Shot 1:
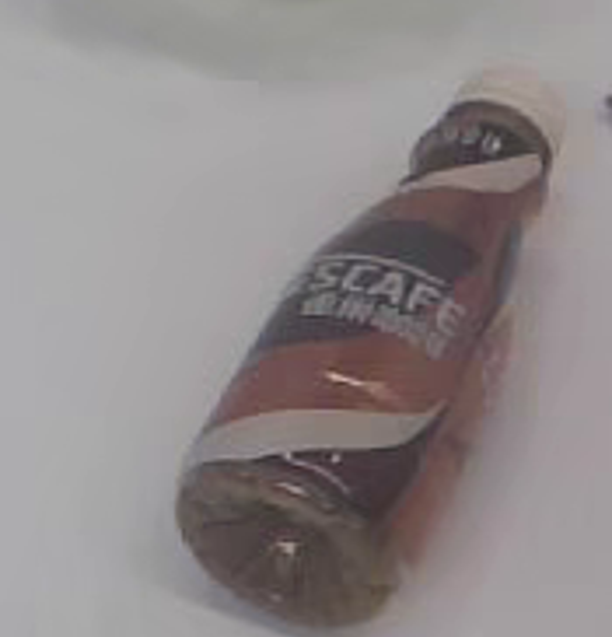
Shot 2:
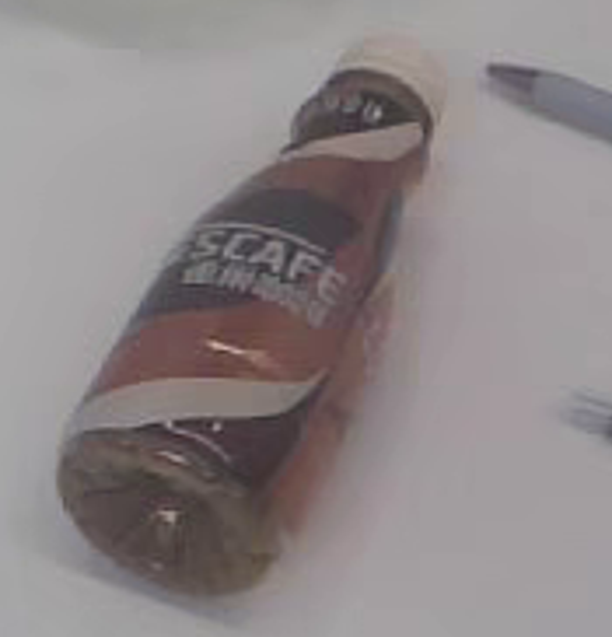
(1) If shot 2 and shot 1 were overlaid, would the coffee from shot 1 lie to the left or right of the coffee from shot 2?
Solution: Right
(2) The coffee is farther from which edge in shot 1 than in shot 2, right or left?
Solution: Left
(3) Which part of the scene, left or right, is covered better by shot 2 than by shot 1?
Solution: Right
